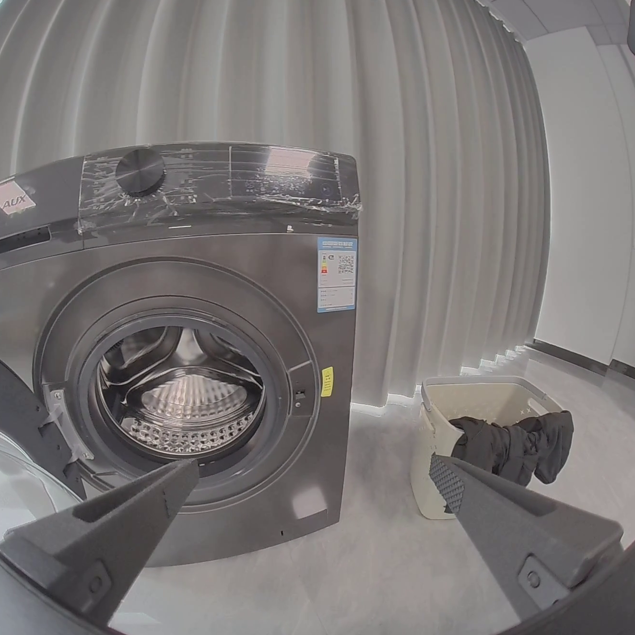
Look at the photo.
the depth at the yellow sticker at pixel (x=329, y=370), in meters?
roughly 0.406 m
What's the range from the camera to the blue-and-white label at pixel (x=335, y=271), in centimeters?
roughly 35.8 cm
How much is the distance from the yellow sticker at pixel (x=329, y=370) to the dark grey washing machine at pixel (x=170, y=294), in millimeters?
roughly 265 mm
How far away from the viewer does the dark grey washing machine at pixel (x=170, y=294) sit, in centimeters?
roughly 29.2 cm
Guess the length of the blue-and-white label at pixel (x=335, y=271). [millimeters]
roughly 106 mm
